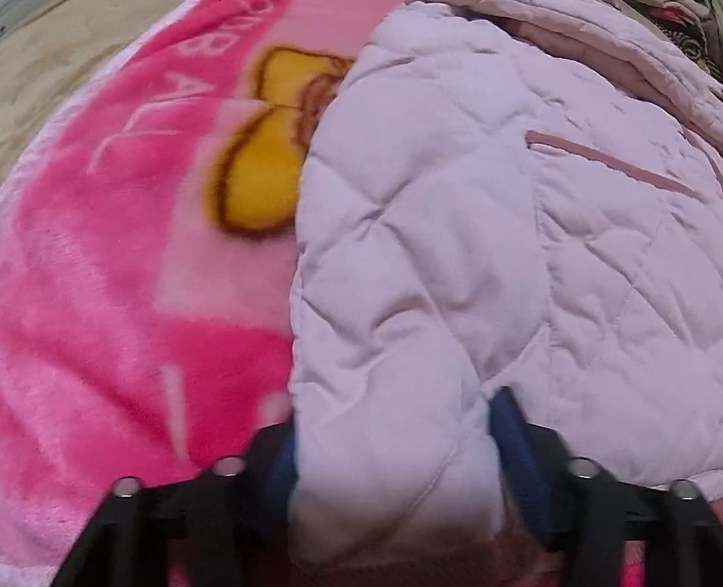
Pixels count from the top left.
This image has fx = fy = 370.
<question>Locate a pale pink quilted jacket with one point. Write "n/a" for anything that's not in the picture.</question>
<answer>column 524, row 257</answer>
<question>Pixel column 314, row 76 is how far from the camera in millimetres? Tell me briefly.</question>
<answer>Seen from the camera, pixel column 314, row 76 lies at a depth of 195 mm.</answer>
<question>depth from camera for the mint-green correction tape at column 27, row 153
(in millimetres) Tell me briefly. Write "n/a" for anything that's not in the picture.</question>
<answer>n/a</answer>
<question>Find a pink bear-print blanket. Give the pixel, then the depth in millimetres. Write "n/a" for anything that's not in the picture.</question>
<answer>column 106, row 314, 116 mm</answer>
